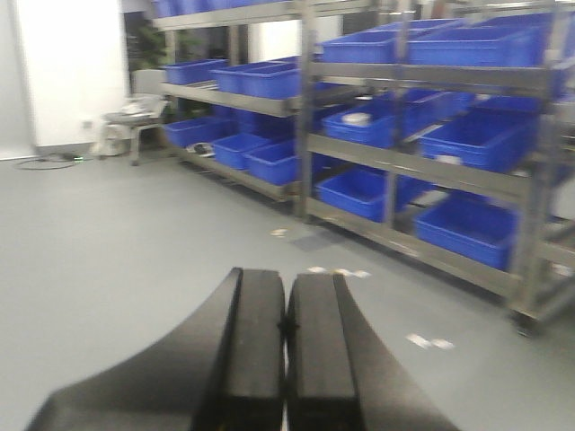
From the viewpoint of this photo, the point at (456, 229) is 7 feet away.
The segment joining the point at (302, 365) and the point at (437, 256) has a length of 7 feet.
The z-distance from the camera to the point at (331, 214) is 8 feet.
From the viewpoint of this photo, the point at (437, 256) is 6 feet away.
